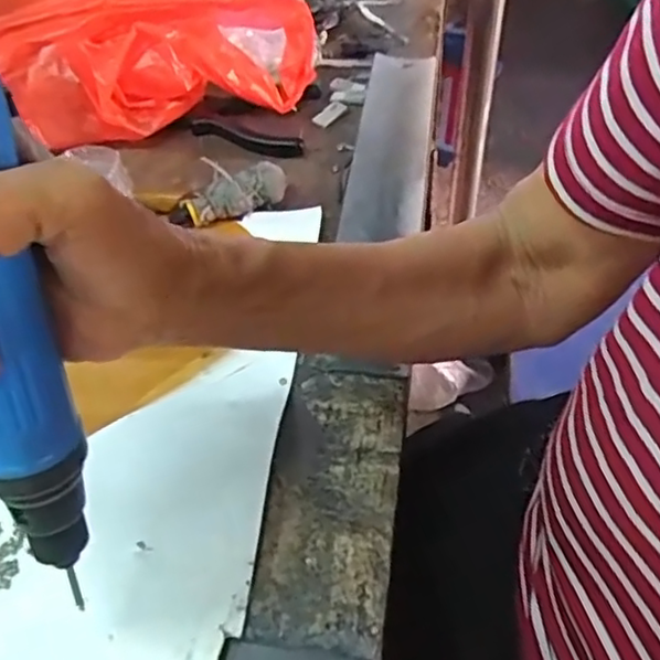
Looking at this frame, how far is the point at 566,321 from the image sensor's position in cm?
35.1

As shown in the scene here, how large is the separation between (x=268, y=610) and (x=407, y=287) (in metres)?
0.148

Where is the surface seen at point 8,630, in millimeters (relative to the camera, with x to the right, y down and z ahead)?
(-136, 125, 307)

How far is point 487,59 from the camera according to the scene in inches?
32.33

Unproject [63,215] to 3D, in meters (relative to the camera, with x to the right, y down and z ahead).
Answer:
(-0.071, -0.031, 0.185)

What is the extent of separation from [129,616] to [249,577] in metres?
0.052

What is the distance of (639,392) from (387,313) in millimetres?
101

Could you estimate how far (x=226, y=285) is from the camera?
25.0 cm

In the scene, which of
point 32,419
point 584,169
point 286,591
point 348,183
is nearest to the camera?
point 32,419

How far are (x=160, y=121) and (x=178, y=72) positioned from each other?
1.83 inches

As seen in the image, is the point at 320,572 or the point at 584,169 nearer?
the point at 584,169

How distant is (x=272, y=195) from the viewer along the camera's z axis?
1.546 ft

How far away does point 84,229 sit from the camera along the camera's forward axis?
0.192 meters

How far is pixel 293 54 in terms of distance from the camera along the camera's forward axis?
1.760ft

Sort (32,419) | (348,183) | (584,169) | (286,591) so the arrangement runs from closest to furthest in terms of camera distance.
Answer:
(32,419), (584,169), (286,591), (348,183)

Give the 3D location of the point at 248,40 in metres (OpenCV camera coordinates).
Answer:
(-0.067, -0.239, 0.567)

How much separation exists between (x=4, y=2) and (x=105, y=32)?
10.1 centimetres

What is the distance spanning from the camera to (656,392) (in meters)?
0.257

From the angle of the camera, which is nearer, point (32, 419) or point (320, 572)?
point (32, 419)

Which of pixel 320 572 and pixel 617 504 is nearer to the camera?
pixel 617 504

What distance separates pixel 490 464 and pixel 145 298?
0.277 meters

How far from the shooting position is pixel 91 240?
195 millimetres

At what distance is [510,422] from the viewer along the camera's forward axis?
1.530ft
